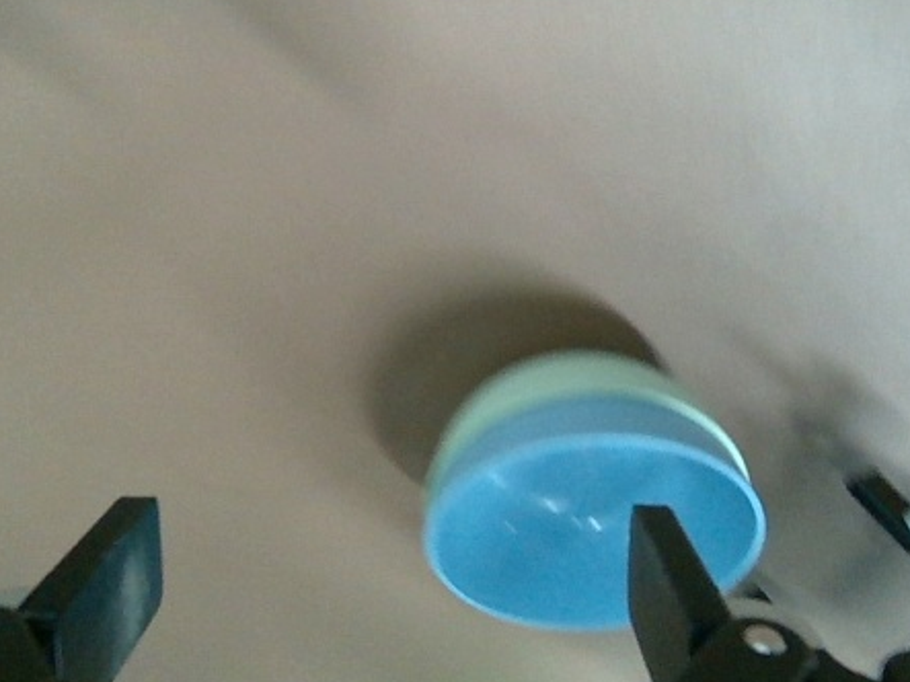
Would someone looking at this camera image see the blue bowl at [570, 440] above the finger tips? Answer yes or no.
Yes.
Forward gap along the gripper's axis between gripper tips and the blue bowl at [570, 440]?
10.4cm.
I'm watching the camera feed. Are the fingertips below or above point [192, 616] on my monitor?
Above.
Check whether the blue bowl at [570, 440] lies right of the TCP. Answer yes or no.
Yes.
